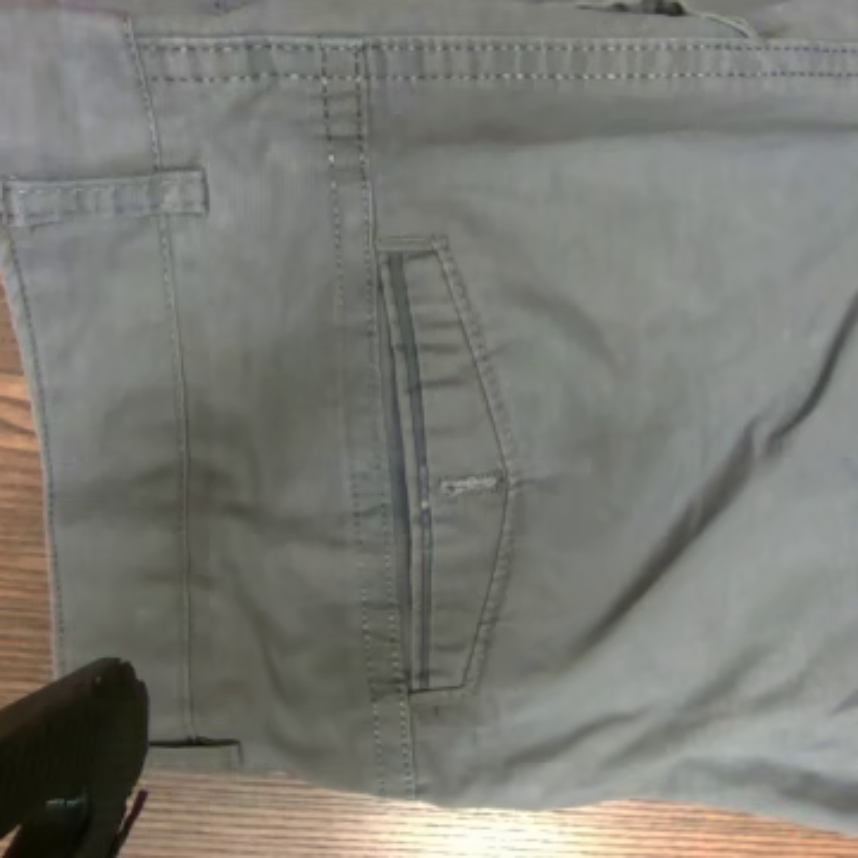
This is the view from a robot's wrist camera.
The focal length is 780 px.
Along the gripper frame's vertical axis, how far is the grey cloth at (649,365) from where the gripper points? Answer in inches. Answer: down: 0.8
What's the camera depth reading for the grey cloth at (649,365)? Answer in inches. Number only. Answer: 10.0
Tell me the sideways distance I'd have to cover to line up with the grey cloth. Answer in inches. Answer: right: 1.7
